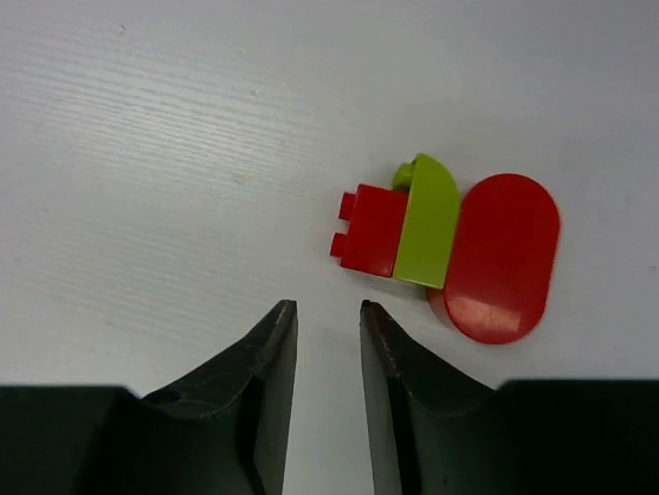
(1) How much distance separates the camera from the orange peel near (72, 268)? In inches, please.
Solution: The camera can't see the orange peel from here.
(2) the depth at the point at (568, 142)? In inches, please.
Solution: about 7.9 in
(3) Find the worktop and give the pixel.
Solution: (131, 105)
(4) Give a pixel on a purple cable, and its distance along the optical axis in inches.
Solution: I can't spot any purple cable.
